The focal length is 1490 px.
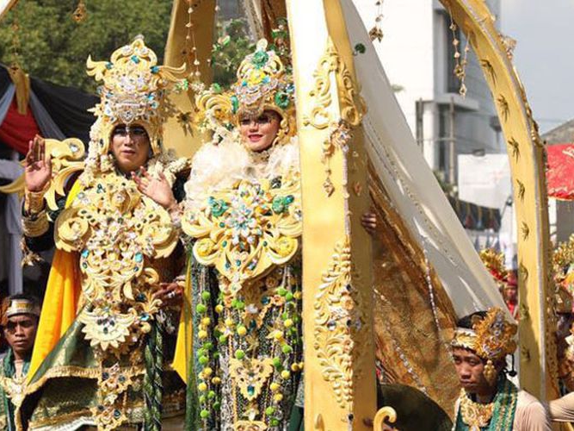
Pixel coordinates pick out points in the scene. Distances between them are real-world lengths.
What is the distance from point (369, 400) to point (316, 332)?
1.07ft

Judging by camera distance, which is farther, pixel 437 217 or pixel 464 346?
pixel 437 217

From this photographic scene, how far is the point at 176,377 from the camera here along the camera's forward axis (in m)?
6.76

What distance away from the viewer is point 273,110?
21.1ft

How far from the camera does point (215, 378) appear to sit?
6321mm

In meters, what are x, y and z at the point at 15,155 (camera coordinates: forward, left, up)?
(12.24, 2.23, 0.49)

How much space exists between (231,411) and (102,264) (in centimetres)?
93

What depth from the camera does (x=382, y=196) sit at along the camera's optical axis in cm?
664

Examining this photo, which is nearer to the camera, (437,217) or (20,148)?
(437,217)

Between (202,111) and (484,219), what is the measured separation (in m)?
19.7

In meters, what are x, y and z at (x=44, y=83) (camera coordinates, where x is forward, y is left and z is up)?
(12.49, 2.03, 1.10)

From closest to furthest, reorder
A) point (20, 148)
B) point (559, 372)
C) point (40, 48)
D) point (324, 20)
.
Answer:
1. point (324, 20)
2. point (559, 372)
3. point (20, 148)
4. point (40, 48)

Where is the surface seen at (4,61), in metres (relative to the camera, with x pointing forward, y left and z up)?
(18.37, 3.47, 1.89)

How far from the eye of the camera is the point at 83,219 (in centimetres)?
675

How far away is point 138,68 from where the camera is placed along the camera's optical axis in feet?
22.5

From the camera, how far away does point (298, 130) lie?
568cm

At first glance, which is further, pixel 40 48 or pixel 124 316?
pixel 40 48

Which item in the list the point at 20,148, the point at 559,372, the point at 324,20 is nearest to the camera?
the point at 324,20

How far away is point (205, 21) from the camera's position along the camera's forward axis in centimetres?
804

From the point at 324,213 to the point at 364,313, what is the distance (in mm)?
419

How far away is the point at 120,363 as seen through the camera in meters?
6.70

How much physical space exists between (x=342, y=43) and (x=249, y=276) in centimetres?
108

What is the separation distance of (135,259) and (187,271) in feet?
0.82
